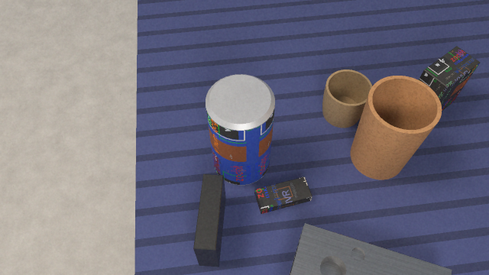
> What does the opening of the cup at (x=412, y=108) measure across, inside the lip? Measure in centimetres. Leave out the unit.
6.2
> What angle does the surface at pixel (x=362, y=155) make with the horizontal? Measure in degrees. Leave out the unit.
88
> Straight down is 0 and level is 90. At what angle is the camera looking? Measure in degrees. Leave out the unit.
32
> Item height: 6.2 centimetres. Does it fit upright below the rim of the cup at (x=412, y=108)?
yes
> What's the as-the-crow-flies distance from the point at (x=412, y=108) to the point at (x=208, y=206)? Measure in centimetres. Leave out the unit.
24.0
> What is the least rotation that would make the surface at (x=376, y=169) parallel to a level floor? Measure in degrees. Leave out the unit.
88
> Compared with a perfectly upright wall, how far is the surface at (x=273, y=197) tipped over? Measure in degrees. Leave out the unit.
90
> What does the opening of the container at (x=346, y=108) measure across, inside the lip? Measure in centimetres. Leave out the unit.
4.9
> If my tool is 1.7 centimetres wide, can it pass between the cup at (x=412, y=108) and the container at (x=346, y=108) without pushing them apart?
no
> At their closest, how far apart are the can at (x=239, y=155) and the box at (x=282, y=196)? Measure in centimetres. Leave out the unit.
1.2
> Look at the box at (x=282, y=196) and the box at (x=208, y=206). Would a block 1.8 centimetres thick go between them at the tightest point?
yes
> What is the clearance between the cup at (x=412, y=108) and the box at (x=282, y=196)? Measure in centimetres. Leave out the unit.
6.4
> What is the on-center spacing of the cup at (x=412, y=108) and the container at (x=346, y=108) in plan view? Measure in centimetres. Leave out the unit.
7.2
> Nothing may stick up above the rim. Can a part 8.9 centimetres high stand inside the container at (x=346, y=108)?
no
